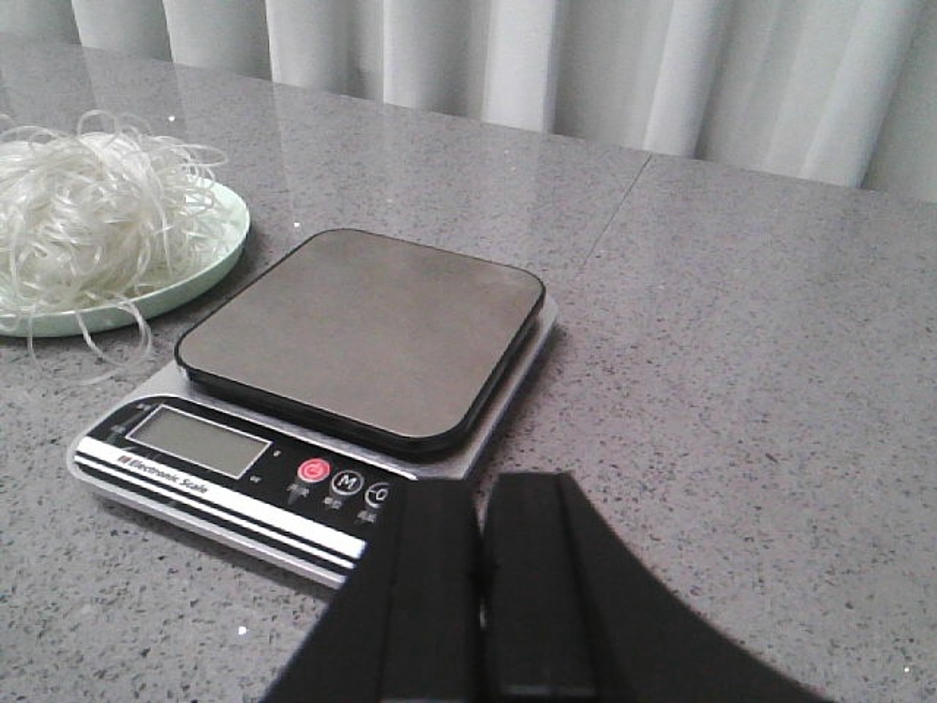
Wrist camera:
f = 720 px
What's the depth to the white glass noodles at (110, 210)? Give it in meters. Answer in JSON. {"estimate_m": 0.357}
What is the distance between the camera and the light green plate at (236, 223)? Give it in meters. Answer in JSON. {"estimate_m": 0.461}
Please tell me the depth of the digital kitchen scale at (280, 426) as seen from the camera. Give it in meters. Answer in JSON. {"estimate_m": 0.295}
